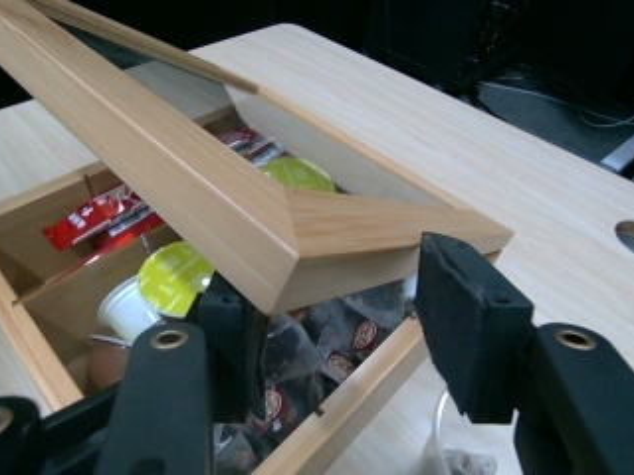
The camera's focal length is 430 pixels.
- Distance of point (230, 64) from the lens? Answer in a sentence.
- The camera is separated from point (230, 64) by 55.3 cm.
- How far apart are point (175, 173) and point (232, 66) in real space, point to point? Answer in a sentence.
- distance from point (175, 173) to point (232, 66) is roughly 51.1 cm
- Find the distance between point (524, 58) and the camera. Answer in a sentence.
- The range from the camera to point (524, 58) is 201.8 cm.
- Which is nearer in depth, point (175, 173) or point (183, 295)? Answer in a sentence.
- When point (175, 173) and point (183, 295) are compared by distance to the camera, the closer is point (175, 173).
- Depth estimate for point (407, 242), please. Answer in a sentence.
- The z-distance from the camera to point (407, 242) is 11.3 cm.
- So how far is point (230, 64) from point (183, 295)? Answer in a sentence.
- The 3D distance between point (230, 64) and point (183, 295) comes to 43.0 cm.
